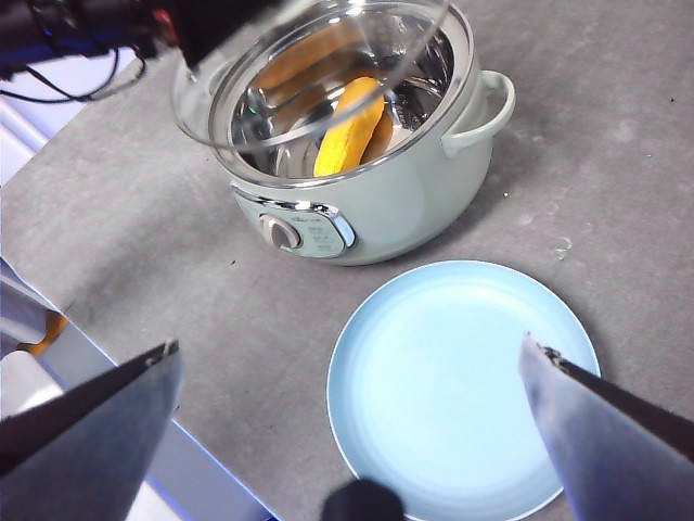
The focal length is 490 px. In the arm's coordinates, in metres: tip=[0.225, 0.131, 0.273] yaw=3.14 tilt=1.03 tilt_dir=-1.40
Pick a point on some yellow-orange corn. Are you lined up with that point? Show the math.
Yellow-orange corn: at (349, 126)
Going straight down, the gripper lands at: (454, 513)
Error right in the picture ≈ -0.050 m
Error up in the picture ≈ 0.308 m
Picture right, in the arm's axes = (cos(yaw), sin(yaw)) = (cos(3.14), sin(3.14)) = (-1.000, 0.002)
Picture up, in the arm's axes = (-sin(yaw), cos(yaw)) = (-0.002, -1.000)
Move = error right × picture right + error up × picture up = -0.050 × (-1.000, 0.002) + 0.308 × (-0.002, -1.000) = (0.049, -0.308) m
New position = tip + move = (0.225, 0.131) + (0.049, -0.308) = (0.274, -0.177) m
Distance to move = √(0.049² + (-0.308)²) = 0.312 m
Lined up (within 0.02 m)? 0.312 ≥ 0.02, so no
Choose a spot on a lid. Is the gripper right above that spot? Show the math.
Lid: at (315, 64)
Going straight down, the gripper lands at: (454, 513)
Error right in the picture ≈ -0.084 m
Error up in the picture ≈ 0.393 m
Picture right, in the arm's axes = (cos(yaw), sin(yaw)) = (cos(3.14), sin(3.14)) = (-1.000, 0.002)
Picture up, in the arm's axes = (-sin(yaw), cos(yaw)) = (-0.002, -1.000)
Move = error right × picture right + error up × picture up = -0.084 × (-1.000, 0.002) + 0.393 × (-0.002, -1.000) = (0.083, -0.393) m
New position = tip + move = (0.225, 0.131) + (0.083, -0.393) = (0.308, -0.262) m
Distance to move = √(0.083² + (-0.393)²) = 0.402 m
Lined up (within 0.02 m)? 0.402 ≥ 0.02, so no
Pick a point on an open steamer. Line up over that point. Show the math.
Open steamer: at (401, 205)
Going straight down, the gripper lands at: (454, 513)
Error right in the picture ≈ -0.008 m
Error up in the picture ≈ 0.204 m
Picture right, in the arm's axes = (cos(yaw), sin(yaw)) = (cos(3.14), sin(3.14)) = (-1.000, 0.002)
Picture up, in the arm's axes = (-sin(yaw), cos(yaw)) = (-0.002, -1.000)
Move = error right × picture right + error up × picture up = -0.008 × (-1.000, 0.002) + 0.204 × (-0.002, -1.000) = (0.008, -0.204) m
New position = tip + move = (0.225, 0.131) + (0.008, -0.204) = (0.233, -0.073) m
Distance to move = √(0.008² + (-0.204)²) = 0.204 m
Lined up before moving (within 0.02 m)? 0.204 ≥ 0.02, so no
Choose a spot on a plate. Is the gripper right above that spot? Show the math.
Plate: at (460, 385)
Going straight down, the gripper lands at: (454, 513)
Error right in the picture ≈ 0.015 m
Error up in the picture ≈ 0.087 m
Picture right, in the arm's axes = (cos(yaw), sin(yaw)) = (cos(3.14), sin(3.14)) = (-1.000, 0.002)
Picture up, in the arm's axes = (-sin(yaw), cos(yaw)) = (-0.002, -1.000)
Move = error right × picture right + error up × picture up = 0.015 × (-1.000, 0.002) + 0.087 × (-0.002, -1.000) = (-0.015, -0.087) m
New position = tip + move = (0.225, 0.131) + (-0.015, -0.087) = (0.210, 0.044) m
Distance to move = √((-0.015)² + (-0.087)²) = 0.088 m
Lined up (within 0.02 m)? 0.088 ≥ 0.02, so no
